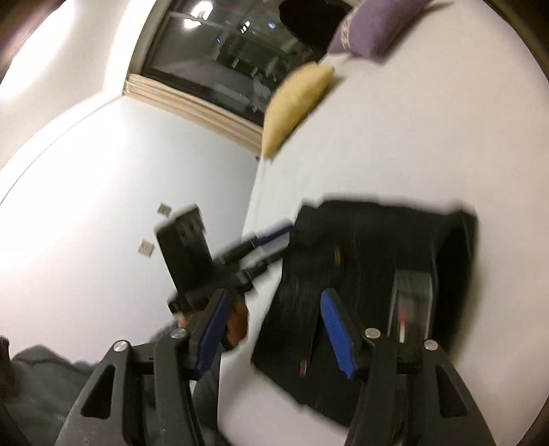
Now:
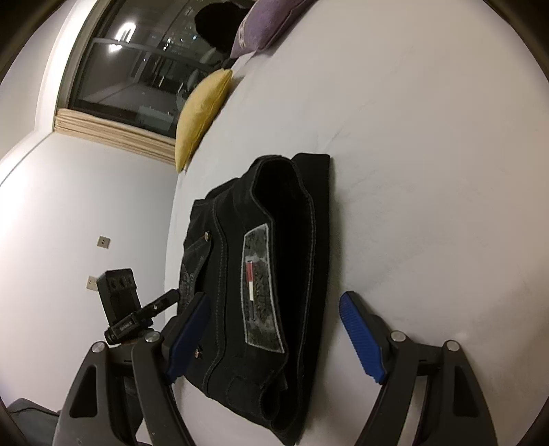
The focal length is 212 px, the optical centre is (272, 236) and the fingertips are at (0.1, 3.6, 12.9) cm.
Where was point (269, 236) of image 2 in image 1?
[433, 296]
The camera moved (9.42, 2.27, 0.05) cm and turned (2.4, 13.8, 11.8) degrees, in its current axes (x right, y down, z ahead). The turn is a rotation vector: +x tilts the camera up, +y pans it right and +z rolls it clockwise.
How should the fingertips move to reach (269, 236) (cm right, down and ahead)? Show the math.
Same point in image 1: (433, 296)
Lens distortion: too large to triangulate
Depth by eye ≈ 12.7 cm
Right of the camera = (x - centre x) * depth / focal length = (269 - 272) * 12.7 / 212 = -0.2 cm
Down from the camera = (y - centre y) * depth / focal length = (236 - 236) * 12.7 / 212 = 0.0 cm
Offset = (right, down, depth) - fingertips = (-0.2, 0.0, 12.7) - (0.1, 3.6, 12.9) = (-0.3, -3.6, -0.2) cm
Between the fingers? no
